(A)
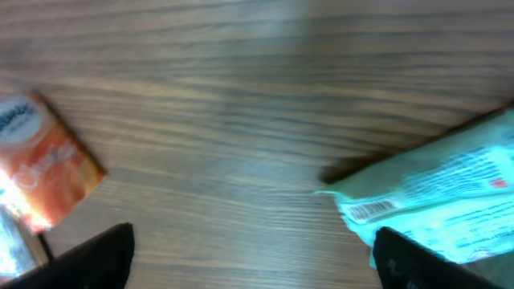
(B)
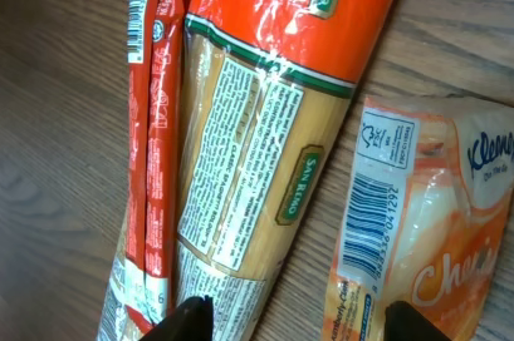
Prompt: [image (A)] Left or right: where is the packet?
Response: Left

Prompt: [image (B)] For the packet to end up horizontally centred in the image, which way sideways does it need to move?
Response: Left

